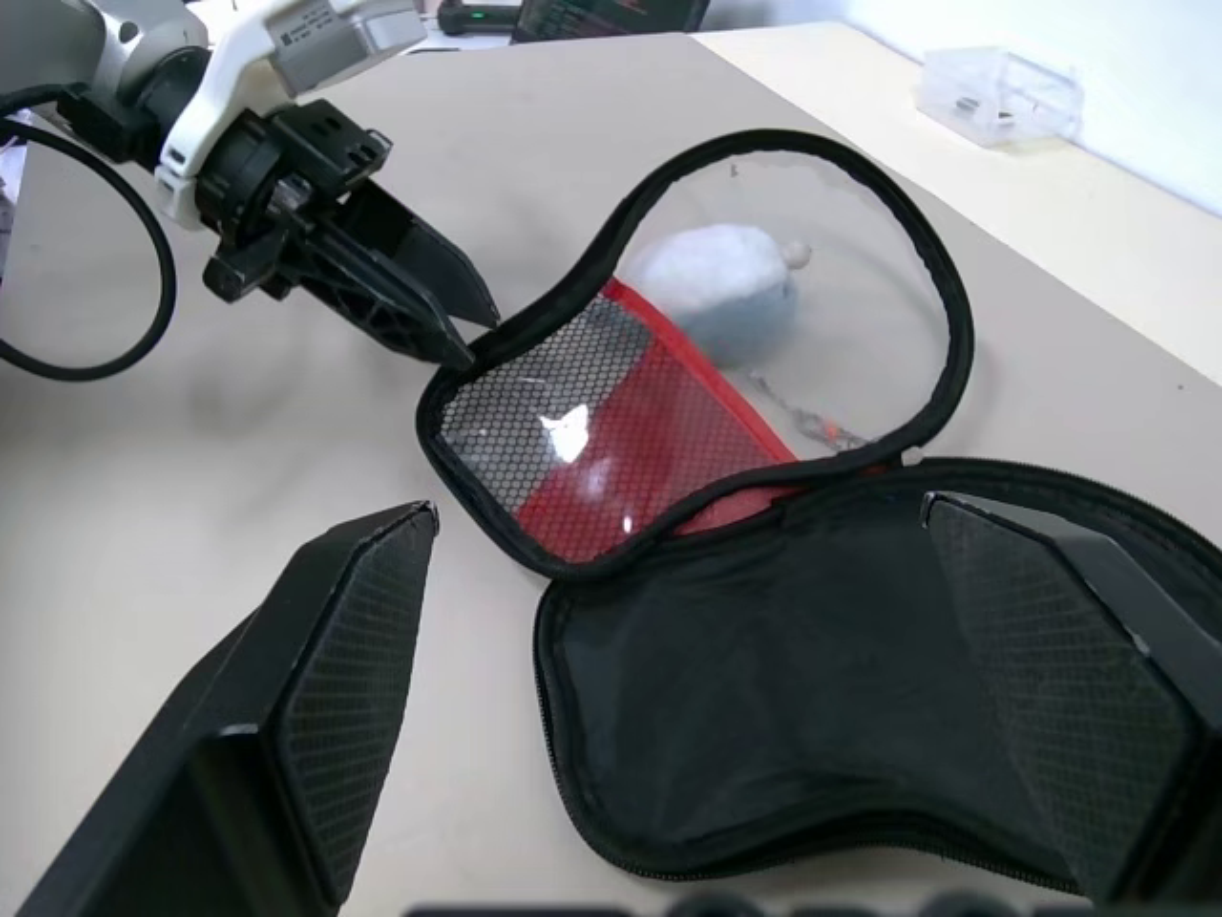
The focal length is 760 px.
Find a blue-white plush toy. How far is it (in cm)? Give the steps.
Location: (718, 277)
Endpoints: (680, 232), (790, 331)
Span in pixels = √((790 - 680)² + (331 - 232)²) = 148 px
True span ≈ 7.2 cm
Distance = focal length × true span / span in pixels = 760 × 7.2 / 148 = 37.0 cm
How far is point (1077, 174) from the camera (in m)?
0.574
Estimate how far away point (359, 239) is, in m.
0.282
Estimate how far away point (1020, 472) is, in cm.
29.0
